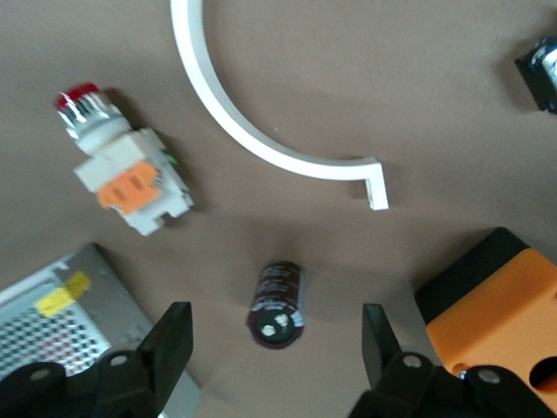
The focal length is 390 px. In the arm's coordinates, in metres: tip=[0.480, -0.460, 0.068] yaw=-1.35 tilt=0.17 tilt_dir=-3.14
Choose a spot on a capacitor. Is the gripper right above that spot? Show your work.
Capacitor: at (278, 304)
Going straight down, the gripper lands at: (282, 290)
Gap right in the image ≈ -0.002 m
Gap up in the image ≈ -0.004 m
Image right, in the arm's axes = (cos(yaw), sin(yaw)) = (cos(-1.35), sin(-1.35)) = (0.219, -0.976)
Image up, in the arm's axes = (-sin(yaw), cos(yaw)) = (0.976, 0.219)
Move = gap right × image right + gap up × image up = -0.002 × (0.219, -0.976) + (-0.004) × (0.976, 0.219) = (-0.004, 0.001) m
Goal = tip + move = (0.480, -0.460) + (-0.004, 0.001) = (0.476, -0.459) m
Distance to move = √((-0.004)² + 0.001²) = 0.004 m
Lined up (within 0.02 m)? 0.004 < 0.02, so yes
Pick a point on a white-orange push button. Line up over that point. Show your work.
White-orange push button: at (132, 172)
Going straight down, the gripper lands at: (282, 290)
Gap right in the image ≈ -0.075 m
Gap up in the image ≈ 0.062 m
Image right, in the arm's axes = (cos(yaw), sin(yaw)) = (cos(-1.35), sin(-1.35)) = (0.219, -0.976)
Image up, in the arm's axes = (-sin(yaw), cos(yaw)) = (0.976, 0.219)
Move = gap right × image right + gap up × image up = -0.075 × (0.219, -0.976) + 0.062 × (0.976, 0.219) = (0.044, 0.087) m
Goal = tip + move = (0.480, -0.460) + (0.044, 0.087) = (0.524, -0.373) m
Distance to move = √(0.044² + 0.087²) = 0.097 m
Lined up before moving (within 0.02 m)? 0.097 ≥ 0.02, so no
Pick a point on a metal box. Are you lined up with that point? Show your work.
Metal box: at (38, 322)
Going straight down, the gripper lands at: (282, 290)
Gap right in the image ≈ -0.135 m
Gap up in the image ≈ -0.020 m
Image right, in the arm's axes = (cos(yaw), sin(yaw)) = (cos(-1.35), sin(-1.35)) = (0.219, -0.976)
Image up, in the arm's axes = (-sin(yaw), cos(yaw)) = (0.976, 0.219)
Move = gap right × image right + gap up × image up = -0.135 × (0.219, -0.976) + (-0.020) × (0.976, 0.219) = (-0.049, 0.127) m
Goal = tip + move = (0.480, -0.460) + (-0.049, 0.127) = (0.431, -0.333) m
Distance to move = √((-0.049)² + 0.127²) = 0.136 m
Lined up (within 0.02 m)? 0.136 ≥ 0.02, so no
